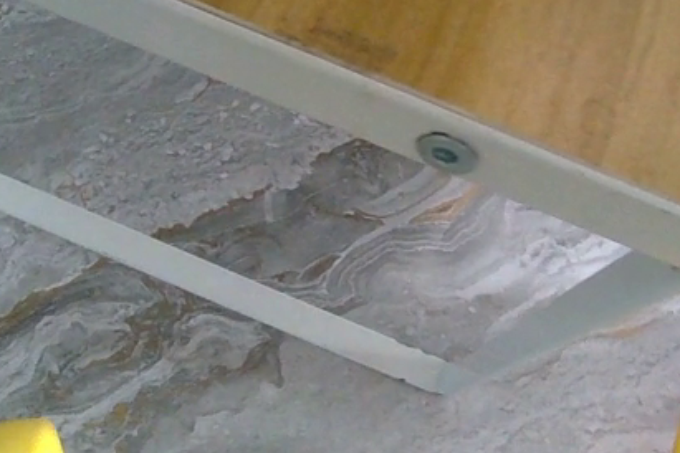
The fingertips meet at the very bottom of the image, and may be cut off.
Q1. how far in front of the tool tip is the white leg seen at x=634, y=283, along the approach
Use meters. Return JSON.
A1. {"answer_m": 0.016}

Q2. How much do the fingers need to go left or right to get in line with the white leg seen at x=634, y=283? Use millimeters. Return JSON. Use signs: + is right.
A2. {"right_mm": 41}

